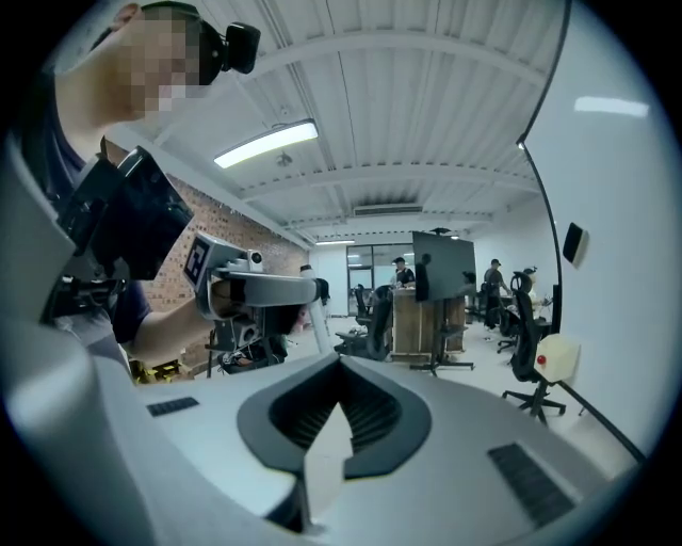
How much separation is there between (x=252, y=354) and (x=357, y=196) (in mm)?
3074

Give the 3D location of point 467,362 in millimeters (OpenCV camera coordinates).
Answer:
(1802, 1301, 1745)

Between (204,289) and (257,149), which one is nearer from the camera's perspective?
(204,289)

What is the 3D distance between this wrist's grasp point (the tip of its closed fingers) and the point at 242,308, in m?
0.14

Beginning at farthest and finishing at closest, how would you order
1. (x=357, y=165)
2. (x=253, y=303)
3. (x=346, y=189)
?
(x=346, y=189) → (x=357, y=165) → (x=253, y=303)

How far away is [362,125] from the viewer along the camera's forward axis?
4.706ft

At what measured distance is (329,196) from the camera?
3.02m

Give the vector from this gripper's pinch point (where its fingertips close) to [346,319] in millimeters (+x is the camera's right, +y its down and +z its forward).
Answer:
(207, 1382, 4469)

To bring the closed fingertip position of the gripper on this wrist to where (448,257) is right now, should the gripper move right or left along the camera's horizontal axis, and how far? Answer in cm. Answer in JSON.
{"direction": "right", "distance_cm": 124.2}

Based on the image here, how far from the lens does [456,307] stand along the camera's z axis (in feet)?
6.16

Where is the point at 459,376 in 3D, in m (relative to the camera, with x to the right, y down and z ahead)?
(1.452, 1.295, 1.471)

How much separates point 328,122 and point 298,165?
2.843ft

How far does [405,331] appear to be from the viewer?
81.81 inches

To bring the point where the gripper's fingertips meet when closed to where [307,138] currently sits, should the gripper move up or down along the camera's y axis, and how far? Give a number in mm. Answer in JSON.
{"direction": "up", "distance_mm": 1251}

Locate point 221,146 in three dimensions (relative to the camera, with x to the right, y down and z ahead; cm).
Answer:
(-148.6, -154.7, 143.9)

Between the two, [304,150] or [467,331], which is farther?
[467,331]

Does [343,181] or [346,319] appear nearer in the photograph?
[343,181]

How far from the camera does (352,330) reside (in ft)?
6.79

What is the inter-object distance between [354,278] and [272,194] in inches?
118.53

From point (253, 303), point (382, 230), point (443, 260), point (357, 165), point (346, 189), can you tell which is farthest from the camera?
point (382, 230)

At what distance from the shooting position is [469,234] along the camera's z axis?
13.966ft

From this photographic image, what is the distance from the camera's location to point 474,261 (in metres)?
1.85

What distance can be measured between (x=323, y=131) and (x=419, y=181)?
6.070 feet

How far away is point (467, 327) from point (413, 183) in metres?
2.45

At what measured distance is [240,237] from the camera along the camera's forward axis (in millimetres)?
2552

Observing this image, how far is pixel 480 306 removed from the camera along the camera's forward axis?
3.44 meters

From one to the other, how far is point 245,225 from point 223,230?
0.56 metres
